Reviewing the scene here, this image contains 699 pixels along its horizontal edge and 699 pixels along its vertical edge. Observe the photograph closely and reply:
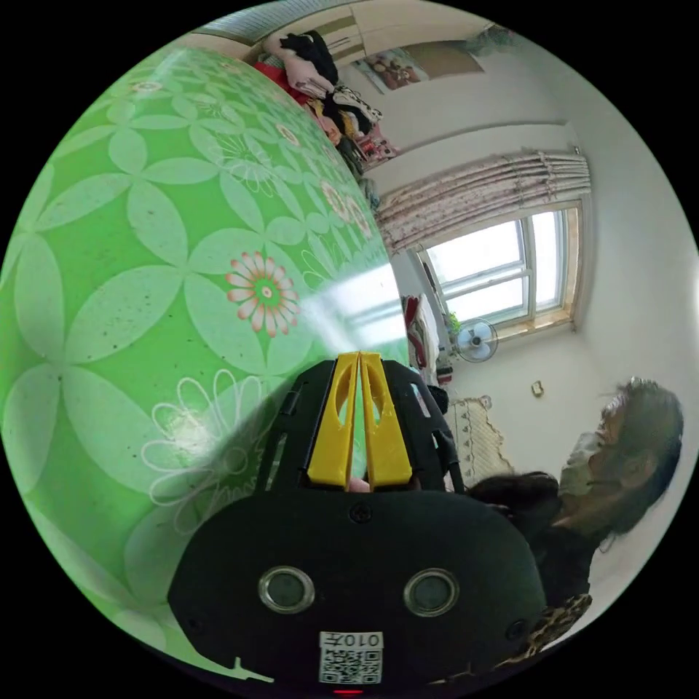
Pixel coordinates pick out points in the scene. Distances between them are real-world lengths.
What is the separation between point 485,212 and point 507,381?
2.190 metres

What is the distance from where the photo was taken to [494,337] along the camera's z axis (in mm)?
2034

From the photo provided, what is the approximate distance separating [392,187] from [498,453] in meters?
2.899

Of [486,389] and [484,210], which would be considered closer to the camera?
[484,210]

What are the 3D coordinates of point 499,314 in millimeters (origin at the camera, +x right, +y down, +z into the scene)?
(2313, -650, 2688)

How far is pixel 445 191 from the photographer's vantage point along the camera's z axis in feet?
4.310

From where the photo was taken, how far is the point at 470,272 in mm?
2330

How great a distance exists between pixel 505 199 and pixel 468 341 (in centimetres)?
157.6

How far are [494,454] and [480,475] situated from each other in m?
0.284

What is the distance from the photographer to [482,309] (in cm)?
270.3

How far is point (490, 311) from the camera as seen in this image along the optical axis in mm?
2696

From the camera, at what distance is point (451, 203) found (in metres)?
1.381

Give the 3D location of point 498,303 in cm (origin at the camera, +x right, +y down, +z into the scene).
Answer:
(221.1, -78.8, 256.4)

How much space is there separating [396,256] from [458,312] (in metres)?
1.441

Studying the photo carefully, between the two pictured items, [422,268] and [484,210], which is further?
[422,268]

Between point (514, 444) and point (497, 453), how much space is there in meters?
0.367

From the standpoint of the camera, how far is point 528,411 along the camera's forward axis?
6.601 ft

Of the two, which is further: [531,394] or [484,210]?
[531,394]

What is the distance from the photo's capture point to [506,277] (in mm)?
2191

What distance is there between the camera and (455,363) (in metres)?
2.922

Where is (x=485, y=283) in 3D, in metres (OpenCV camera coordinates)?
(1.822, -0.980, 2.344)
